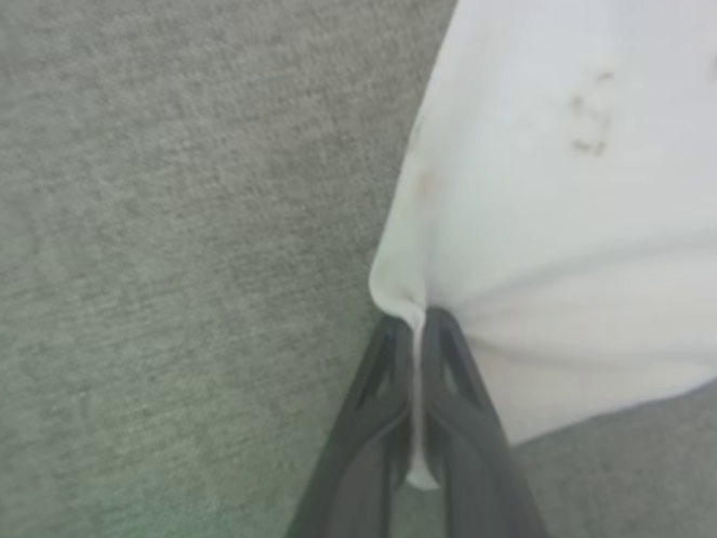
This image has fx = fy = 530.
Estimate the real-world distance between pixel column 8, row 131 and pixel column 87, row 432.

Approximately 50 millimetres

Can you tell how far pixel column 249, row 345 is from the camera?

Approximately 90 millimetres

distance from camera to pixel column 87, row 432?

Approximately 91 millimetres

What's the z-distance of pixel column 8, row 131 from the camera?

Approximately 91 millimetres

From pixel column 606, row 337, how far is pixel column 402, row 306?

Approximately 37 millimetres

